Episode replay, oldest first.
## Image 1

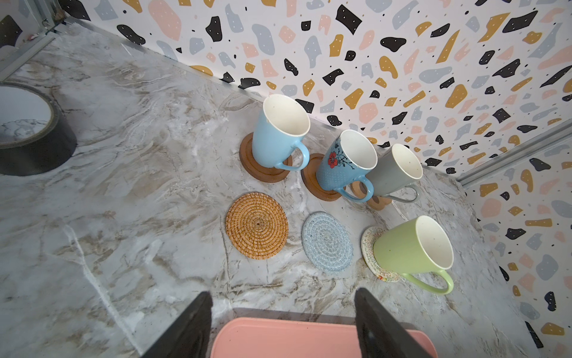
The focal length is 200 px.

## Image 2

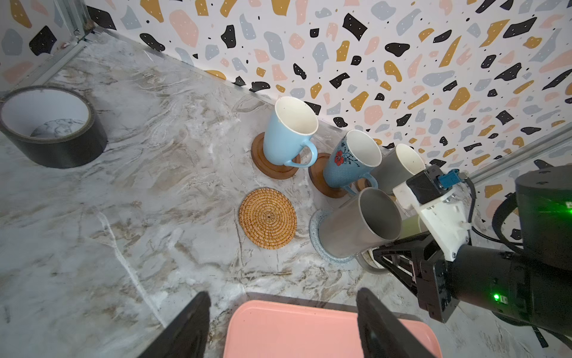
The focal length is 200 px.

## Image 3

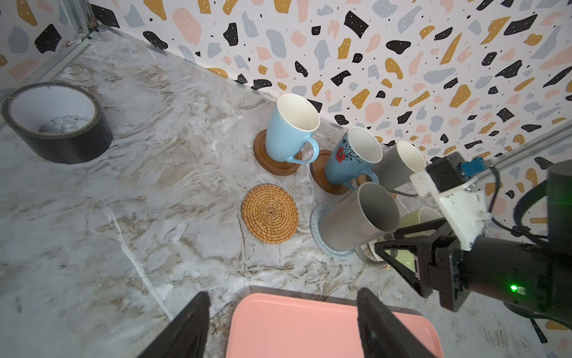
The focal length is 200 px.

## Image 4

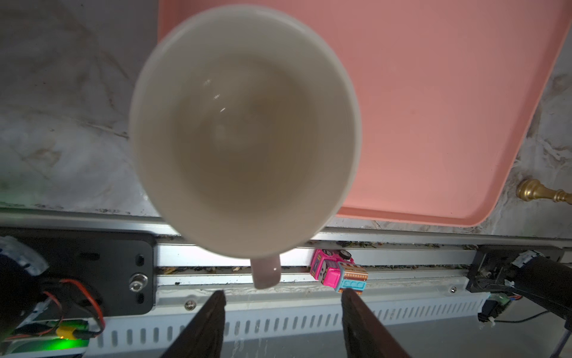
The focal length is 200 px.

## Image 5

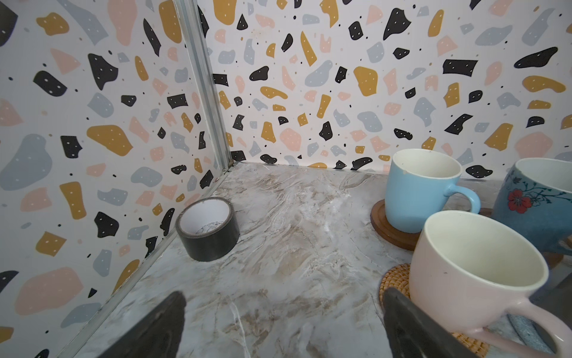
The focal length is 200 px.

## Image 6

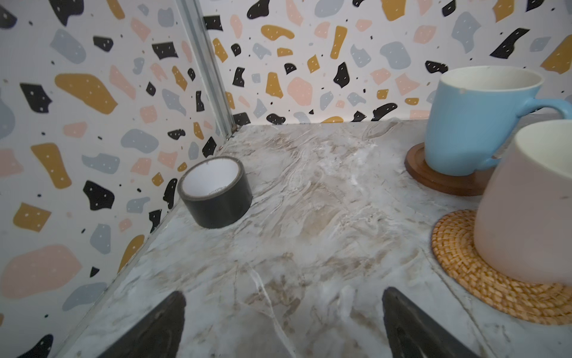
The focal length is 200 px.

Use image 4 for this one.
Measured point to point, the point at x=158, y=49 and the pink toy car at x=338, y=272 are 19.9 cm apart.
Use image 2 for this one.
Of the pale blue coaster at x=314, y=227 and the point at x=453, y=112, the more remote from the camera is the point at x=453, y=112.
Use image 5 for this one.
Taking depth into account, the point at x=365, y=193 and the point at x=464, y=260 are 21.3 cm apart.
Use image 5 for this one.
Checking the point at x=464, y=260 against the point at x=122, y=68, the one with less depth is the point at x=464, y=260.
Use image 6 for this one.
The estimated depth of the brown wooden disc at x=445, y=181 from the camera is 25.7 cm.
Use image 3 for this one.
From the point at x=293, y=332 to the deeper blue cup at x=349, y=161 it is 27.8 cm.
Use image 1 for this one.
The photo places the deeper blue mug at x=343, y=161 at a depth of 34.0 cm.
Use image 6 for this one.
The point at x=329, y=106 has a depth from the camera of 46.4 cm.
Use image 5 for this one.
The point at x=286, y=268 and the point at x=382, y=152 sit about 36.0 cm from each other.
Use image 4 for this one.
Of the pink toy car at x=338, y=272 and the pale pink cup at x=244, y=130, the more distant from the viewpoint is the pink toy car.
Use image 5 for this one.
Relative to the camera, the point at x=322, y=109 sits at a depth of 47.1 cm.
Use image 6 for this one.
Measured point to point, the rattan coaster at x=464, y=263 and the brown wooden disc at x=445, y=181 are 10.9 cm apart.
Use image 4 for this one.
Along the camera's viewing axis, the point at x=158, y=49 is 5.8 cm out.
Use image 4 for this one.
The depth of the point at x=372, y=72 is 18.0 cm.
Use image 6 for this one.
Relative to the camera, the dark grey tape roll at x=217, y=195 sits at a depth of 24.3 cm.
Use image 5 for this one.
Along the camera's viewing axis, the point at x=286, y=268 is 29.6 cm out.
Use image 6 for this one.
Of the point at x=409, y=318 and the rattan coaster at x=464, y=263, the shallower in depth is the point at x=409, y=318.
